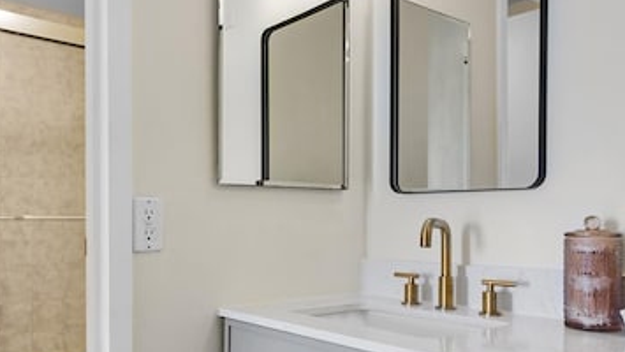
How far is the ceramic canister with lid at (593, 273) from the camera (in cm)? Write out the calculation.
Edges: (592, 214), (591, 331)
True size ≈ 24.7 cm
Size in pixels = √((592 - 591)² + (331 - 214)²) = 117 px
Focal length ≈ 570 px
Distance from the camera = focal length × true size / size in pixels = 570 × 24.7 / 117 = 120.3 cm
